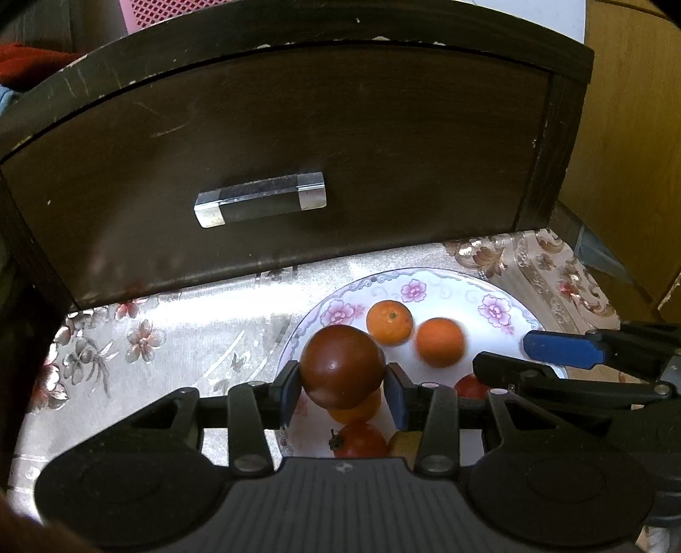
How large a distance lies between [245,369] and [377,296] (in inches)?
4.27

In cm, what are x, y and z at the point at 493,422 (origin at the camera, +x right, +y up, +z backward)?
(4.1, -3.5, -7.5)

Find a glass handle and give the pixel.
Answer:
(259, 197)

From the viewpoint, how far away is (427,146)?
20.3 cm

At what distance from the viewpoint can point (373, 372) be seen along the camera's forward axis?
13.3cm

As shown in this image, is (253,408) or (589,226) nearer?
(253,408)

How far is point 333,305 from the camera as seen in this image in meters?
0.21

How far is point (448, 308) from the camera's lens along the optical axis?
0.22 m

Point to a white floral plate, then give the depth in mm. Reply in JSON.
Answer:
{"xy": [450, 282], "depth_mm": 219}

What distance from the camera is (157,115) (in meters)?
0.15

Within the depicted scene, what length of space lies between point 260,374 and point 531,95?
0.963 feet

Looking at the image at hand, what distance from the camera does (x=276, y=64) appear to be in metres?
0.15

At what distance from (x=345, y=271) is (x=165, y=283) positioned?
160 millimetres

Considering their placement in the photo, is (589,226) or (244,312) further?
(589,226)

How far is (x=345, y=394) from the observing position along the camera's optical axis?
0.423 ft

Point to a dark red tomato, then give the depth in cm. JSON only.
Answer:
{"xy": [342, 365], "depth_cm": 12.8}

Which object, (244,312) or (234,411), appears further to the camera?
(244,312)

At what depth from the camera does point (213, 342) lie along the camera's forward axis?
230 mm

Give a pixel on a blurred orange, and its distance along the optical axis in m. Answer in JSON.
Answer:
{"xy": [440, 342], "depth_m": 0.201}

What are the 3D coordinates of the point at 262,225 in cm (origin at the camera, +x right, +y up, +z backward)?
(-6.1, 5.2, -22.9)

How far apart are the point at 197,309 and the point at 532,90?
12.68 inches
